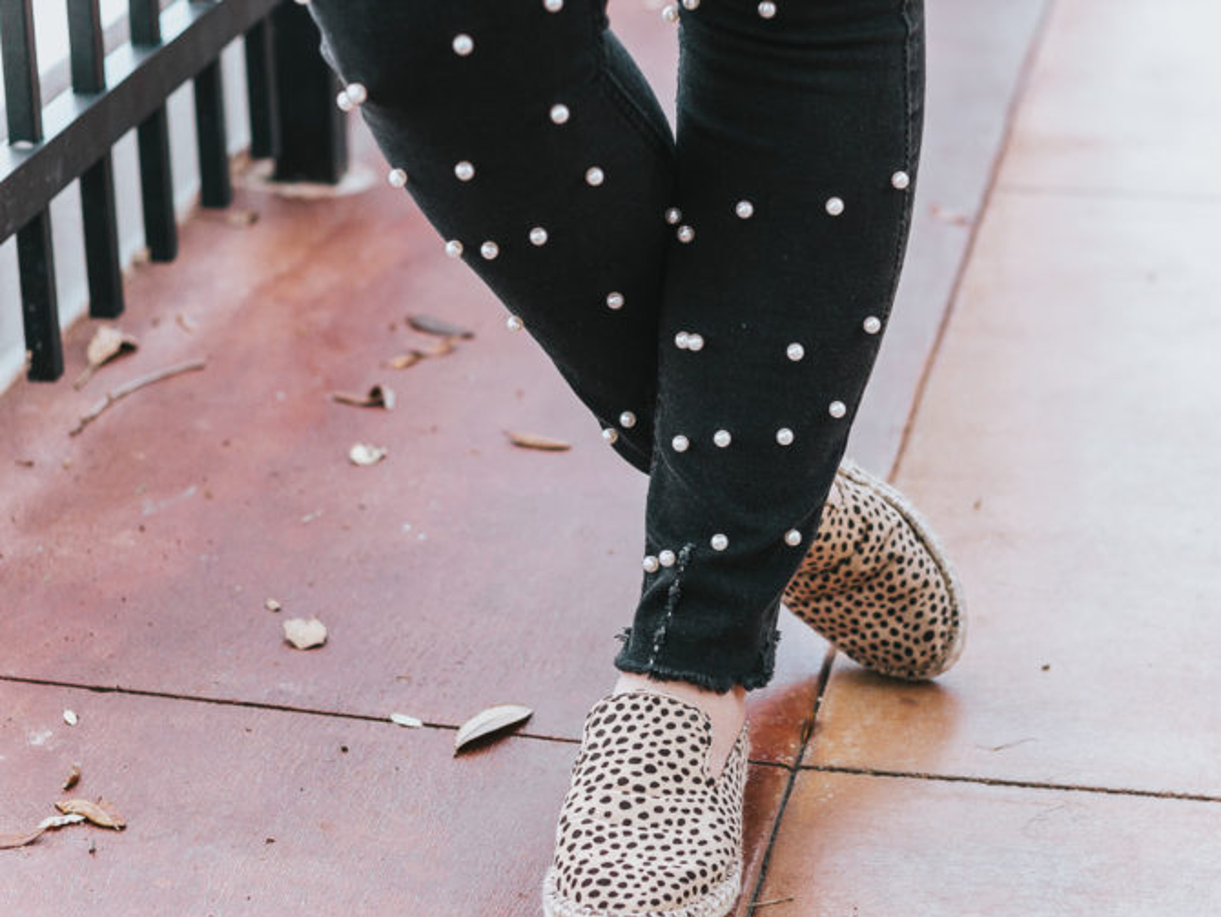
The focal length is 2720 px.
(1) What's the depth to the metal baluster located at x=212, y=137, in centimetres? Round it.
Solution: 207cm
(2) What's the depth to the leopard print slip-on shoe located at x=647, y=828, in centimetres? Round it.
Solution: 134cm
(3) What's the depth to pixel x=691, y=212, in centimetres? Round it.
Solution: 130cm
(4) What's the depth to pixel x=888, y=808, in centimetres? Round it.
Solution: 142cm
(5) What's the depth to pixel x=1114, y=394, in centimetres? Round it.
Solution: 188cm
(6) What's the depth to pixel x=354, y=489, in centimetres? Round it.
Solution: 171cm
